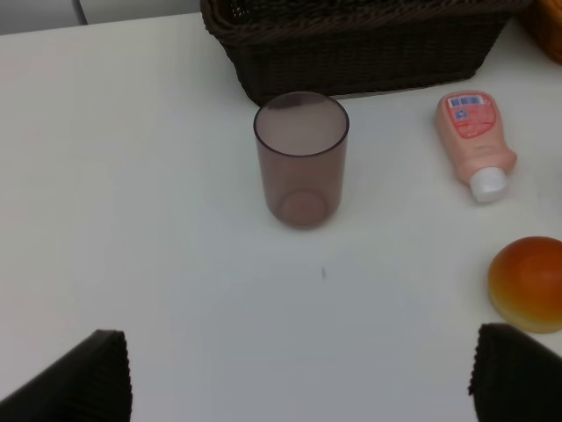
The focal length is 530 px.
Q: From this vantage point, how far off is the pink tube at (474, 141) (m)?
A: 0.444 meters
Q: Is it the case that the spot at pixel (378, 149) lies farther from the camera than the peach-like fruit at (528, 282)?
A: Yes
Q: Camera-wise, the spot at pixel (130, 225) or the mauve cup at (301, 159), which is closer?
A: The mauve cup at (301, 159)
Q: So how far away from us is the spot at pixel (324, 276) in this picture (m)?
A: 0.408 meters
